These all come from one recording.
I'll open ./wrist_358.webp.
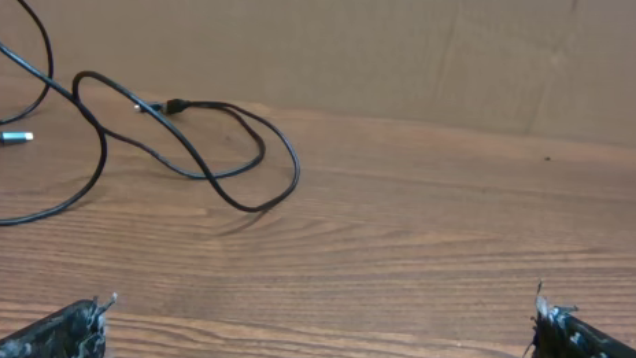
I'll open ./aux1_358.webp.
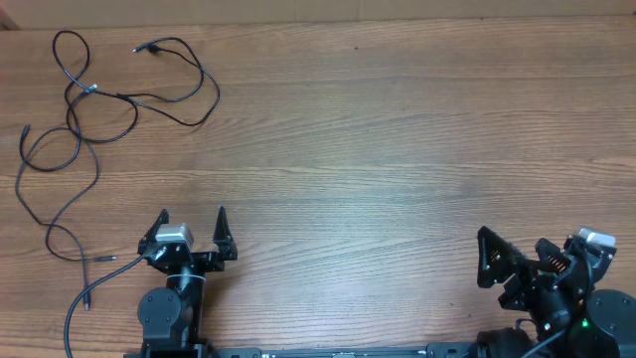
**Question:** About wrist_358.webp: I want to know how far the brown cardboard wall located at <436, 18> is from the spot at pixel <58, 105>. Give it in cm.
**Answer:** 48.0

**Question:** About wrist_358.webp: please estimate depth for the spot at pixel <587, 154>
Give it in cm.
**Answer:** 59.2

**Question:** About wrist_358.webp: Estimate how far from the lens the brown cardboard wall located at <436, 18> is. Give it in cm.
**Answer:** 55.7

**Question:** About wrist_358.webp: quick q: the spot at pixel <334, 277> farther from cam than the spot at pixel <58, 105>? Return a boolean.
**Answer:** false

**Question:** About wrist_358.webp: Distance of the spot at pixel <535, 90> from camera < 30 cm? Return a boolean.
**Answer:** false

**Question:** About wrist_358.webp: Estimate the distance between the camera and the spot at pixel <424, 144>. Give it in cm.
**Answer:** 56.2

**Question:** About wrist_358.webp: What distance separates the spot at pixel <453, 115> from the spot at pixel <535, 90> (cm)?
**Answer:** 11.3

